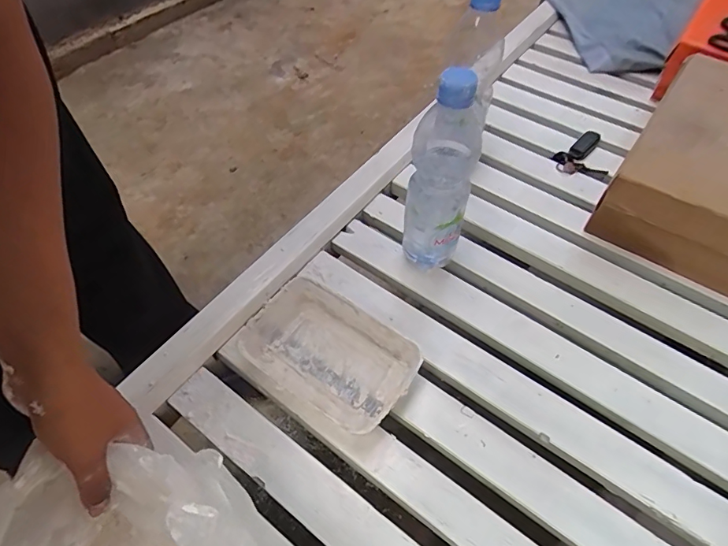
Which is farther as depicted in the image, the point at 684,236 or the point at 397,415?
the point at 684,236

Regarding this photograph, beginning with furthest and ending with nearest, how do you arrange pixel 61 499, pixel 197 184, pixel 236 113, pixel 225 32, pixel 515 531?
1. pixel 225 32
2. pixel 236 113
3. pixel 197 184
4. pixel 515 531
5. pixel 61 499

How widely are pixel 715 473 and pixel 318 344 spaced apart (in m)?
0.411

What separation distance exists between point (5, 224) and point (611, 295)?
592mm

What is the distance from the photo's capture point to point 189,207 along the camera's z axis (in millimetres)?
1180

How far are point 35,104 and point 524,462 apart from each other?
1.601 feet

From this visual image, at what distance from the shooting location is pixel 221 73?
5.212 feet

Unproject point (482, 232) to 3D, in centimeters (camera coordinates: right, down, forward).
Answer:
(16.0, -5.5, 62.1)

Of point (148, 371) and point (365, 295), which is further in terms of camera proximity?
point (365, 295)

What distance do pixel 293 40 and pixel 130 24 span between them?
67.7cm

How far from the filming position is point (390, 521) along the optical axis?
1.354ft

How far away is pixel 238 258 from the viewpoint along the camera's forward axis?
1.087 m

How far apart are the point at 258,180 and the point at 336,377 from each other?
0.865 meters

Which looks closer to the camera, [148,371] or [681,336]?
[148,371]

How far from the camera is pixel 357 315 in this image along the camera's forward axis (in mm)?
503

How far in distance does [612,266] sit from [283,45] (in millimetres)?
1469

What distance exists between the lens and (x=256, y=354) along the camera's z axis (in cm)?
50.1

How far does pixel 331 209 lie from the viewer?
588 millimetres

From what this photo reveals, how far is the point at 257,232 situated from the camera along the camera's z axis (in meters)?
1.153

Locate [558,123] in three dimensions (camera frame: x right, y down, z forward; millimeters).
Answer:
(320, -246, 760)

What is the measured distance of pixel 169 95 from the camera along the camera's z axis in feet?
4.760

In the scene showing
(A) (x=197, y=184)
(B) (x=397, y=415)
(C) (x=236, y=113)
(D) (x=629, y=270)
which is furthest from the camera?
(C) (x=236, y=113)

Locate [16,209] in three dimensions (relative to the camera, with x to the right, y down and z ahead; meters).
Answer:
(-0.224, -0.041, 0.299)
